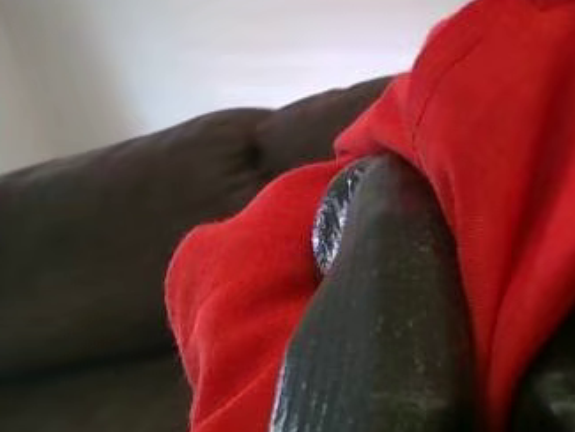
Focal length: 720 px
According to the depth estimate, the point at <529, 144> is 5.9 centimeters from the camera.
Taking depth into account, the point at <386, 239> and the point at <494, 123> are 1.4 centimeters apart.
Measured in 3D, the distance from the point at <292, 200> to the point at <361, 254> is 5.7 centimeters.
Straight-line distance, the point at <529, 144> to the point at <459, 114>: 0.8 centimeters.
